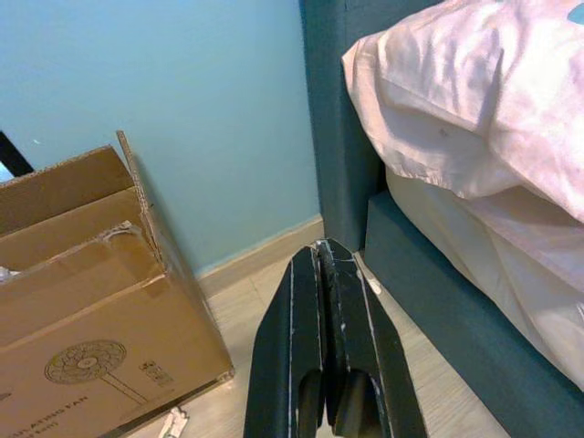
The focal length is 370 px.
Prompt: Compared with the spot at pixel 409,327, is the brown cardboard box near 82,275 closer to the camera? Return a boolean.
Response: true

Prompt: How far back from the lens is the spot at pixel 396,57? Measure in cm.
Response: approx. 41.3 centimeters

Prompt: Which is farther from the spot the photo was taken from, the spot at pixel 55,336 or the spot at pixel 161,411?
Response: the spot at pixel 161,411

